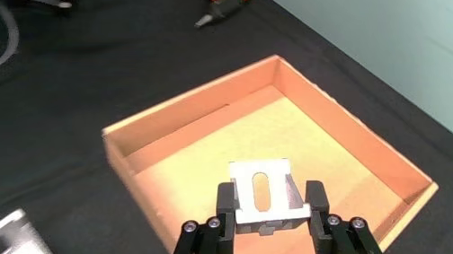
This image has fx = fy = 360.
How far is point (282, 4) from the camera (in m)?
0.951
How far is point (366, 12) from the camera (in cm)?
75.5
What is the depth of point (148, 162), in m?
0.311
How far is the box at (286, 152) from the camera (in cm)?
31.6
